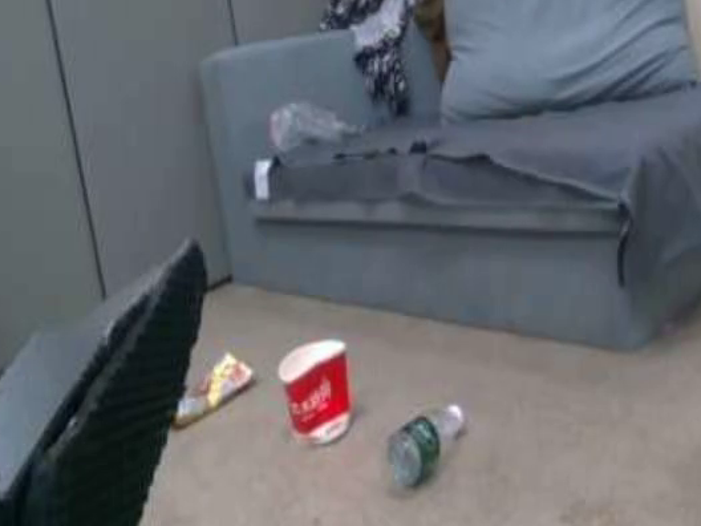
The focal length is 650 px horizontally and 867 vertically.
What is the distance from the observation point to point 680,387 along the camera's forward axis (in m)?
0.95

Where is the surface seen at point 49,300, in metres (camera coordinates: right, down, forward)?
(-0.783, 0.073, 1.798)

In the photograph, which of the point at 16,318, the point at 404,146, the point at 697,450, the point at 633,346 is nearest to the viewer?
the point at 697,450

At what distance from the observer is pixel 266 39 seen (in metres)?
2.13

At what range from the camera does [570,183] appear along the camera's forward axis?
1065 mm

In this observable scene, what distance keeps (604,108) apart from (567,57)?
0.513 ft

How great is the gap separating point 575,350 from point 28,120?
4.655ft

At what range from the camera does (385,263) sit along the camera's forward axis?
152.3 cm

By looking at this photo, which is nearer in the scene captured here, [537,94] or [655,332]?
[655,332]

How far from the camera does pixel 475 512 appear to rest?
786 mm

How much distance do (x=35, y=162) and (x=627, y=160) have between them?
4.801ft

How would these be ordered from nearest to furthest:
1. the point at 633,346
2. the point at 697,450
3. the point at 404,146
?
1. the point at 697,450
2. the point at 633,346
3. the point at 404,146

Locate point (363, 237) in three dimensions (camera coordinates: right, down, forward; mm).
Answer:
(33, -46, 1553)

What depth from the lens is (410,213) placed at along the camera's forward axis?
1.39 meters

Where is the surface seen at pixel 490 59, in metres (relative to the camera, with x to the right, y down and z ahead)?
(0.370, -0.403, 1.671)

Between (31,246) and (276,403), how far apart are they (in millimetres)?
911

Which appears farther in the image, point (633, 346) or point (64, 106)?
point (64, 106)

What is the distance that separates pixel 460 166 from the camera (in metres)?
1.24

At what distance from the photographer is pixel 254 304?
1.83 meters

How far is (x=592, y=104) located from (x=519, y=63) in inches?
8.00

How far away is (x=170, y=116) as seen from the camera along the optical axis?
6.418 feet

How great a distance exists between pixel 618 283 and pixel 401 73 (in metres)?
1.19

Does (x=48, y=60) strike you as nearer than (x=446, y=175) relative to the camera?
No
